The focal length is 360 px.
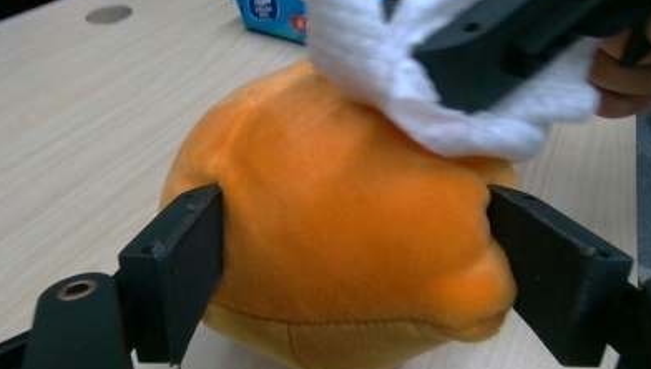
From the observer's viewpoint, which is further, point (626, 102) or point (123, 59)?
point (123, 59)

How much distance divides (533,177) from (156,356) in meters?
0.248

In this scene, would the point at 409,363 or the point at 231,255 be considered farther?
the point at 409,363

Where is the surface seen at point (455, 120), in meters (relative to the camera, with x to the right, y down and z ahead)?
(0.027, -0.013, 0.075)

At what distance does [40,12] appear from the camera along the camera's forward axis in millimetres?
399

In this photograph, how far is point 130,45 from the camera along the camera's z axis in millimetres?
351

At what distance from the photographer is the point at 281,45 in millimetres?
352

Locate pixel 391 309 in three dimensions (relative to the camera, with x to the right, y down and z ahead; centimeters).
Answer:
(1.4, 2.7, 7.7)

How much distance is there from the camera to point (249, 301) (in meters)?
0.086

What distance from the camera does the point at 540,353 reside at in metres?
0.168

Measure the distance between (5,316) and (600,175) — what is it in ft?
1.171

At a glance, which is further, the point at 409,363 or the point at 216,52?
the point at 216,52

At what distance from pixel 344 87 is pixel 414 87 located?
0.61 inches

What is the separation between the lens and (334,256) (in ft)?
0.256

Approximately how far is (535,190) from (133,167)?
26.7 centimetres

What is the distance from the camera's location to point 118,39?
36.0cm

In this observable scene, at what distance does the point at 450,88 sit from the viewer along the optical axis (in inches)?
2.87

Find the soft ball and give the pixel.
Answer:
[342, 238]
